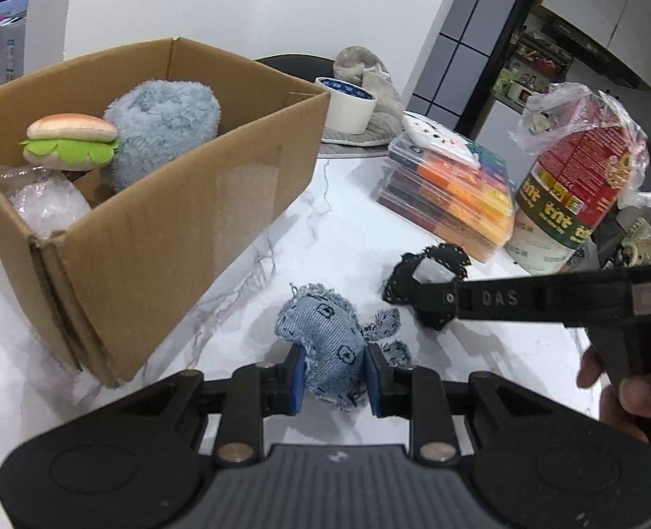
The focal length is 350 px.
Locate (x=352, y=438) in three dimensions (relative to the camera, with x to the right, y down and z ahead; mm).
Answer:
(13, 86, 155)

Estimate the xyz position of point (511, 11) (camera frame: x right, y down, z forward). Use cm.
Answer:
(127.9, -177.6, 165.4)

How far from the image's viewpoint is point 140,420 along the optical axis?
6.3cm

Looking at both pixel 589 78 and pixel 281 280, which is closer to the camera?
pixel 281 280

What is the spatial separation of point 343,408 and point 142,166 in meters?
0.17

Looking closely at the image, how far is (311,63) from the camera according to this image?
76.7 centimetres

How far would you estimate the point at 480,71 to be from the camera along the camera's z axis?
2.02 meters

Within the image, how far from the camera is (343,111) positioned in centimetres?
39.4

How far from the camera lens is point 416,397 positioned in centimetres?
8.4

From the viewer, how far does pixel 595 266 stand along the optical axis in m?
1.33

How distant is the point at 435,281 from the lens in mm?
223

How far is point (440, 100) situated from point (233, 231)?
2586 millimetres

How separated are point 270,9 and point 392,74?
40.0 cm

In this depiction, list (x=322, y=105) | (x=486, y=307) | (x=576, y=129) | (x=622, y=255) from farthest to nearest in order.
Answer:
(x=622, y=255) → (x=576, y=129) → (x=322, y=105) → (x=486, y=307)

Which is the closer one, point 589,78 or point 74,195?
point 74,195

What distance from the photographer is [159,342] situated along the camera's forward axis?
0.14m

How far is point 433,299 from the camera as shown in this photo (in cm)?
20.8

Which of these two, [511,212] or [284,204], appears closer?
[284,204]

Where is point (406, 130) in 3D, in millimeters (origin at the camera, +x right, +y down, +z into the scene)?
(82, -137, 328)

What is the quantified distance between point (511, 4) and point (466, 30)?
0.42 m

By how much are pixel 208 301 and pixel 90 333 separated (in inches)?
3.90

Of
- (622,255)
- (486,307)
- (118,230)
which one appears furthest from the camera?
(622,255)

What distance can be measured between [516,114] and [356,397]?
2083 millimetres
